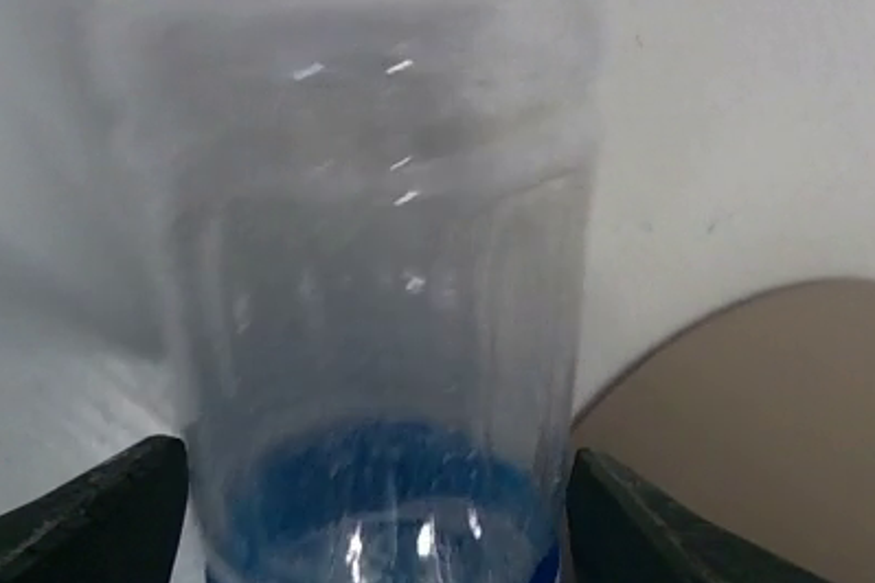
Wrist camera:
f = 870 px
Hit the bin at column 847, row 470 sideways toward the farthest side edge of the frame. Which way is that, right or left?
Left
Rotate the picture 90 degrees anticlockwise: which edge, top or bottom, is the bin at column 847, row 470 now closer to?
Top
